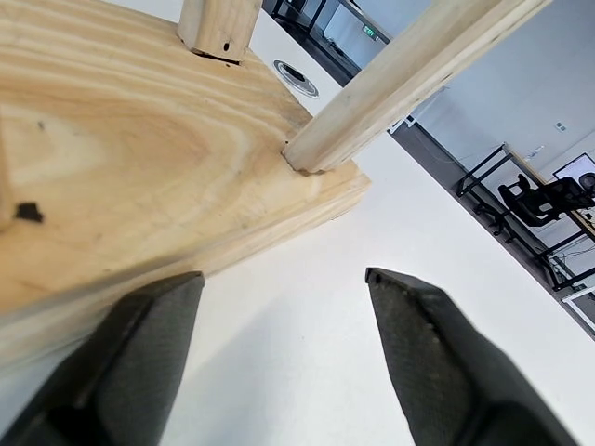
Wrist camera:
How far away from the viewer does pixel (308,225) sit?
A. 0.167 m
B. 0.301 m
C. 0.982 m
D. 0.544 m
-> A.
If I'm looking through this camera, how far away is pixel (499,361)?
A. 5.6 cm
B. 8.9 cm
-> A.
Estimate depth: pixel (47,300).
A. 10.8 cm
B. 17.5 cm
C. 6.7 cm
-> C.
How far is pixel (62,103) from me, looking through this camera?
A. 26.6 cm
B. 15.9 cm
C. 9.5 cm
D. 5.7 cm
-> C.
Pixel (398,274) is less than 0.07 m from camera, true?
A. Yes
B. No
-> B.
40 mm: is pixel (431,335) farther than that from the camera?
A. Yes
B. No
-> A.
